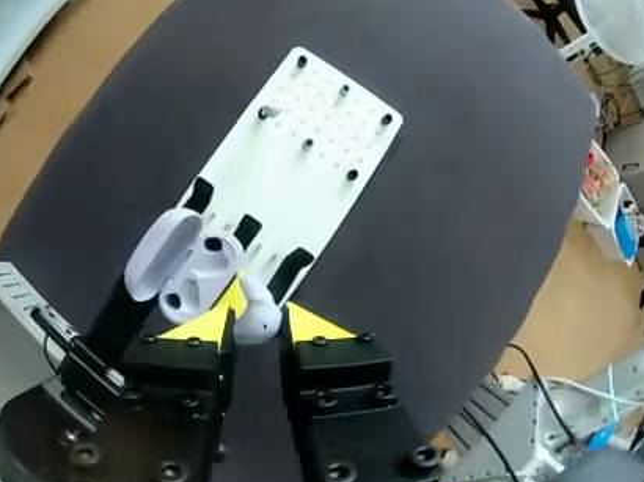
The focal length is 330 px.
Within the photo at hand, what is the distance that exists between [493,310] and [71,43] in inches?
64.63

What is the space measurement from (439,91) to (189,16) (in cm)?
34.5

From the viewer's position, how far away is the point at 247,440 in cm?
38.0

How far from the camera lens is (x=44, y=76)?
89.6 cm

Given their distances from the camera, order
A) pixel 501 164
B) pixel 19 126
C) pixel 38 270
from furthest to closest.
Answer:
pixel 19 126 → pixel 501 164 → pixel 38 270

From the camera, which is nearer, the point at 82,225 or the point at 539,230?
the point at 82,225

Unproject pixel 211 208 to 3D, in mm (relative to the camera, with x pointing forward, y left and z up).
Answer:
(346, 120, 35)

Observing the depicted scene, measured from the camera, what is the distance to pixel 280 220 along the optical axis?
0.360 metres

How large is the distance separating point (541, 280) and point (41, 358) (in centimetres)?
75.7

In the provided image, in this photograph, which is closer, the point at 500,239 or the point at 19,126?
the point at 500,239

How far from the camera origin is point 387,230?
38.9 centimetres

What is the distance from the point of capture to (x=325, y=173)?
0.366 meters

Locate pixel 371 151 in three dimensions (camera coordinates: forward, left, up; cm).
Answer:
(37.4, -5.9, 10.2)

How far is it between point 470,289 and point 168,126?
43.6cm

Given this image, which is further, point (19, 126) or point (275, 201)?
point (19, 126)

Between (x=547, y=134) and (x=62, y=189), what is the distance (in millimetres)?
718

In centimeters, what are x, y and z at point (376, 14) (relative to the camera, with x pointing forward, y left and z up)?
(37.1, -8.6, 29.9)

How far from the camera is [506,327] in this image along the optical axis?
44.1cm

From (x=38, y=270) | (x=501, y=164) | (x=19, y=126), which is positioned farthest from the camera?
(x=19, y=126)

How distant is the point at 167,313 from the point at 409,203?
12.46 inches

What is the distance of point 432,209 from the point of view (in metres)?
0.400

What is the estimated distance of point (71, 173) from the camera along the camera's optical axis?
1.038ft

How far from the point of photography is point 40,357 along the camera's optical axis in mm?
327
